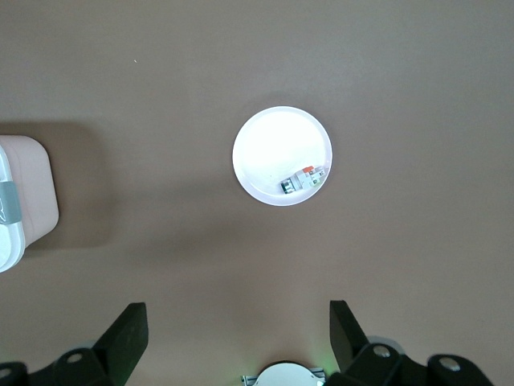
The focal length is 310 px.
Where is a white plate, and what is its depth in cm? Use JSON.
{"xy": [283, 140], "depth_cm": 58.5}
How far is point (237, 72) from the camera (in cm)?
56.3
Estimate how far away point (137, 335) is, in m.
0.139
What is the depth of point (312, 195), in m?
0.608
